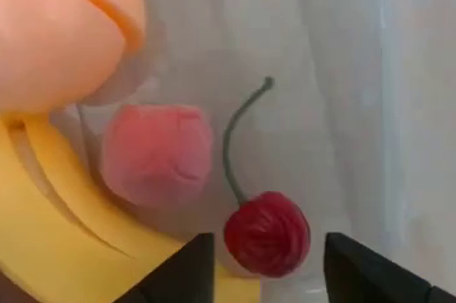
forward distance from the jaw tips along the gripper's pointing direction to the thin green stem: 4.0 centimetres.
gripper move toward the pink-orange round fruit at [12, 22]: 5.7 centimetres to the left; 5.7 centimetres up; 0.5 centimetres back.
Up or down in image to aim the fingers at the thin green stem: Up.
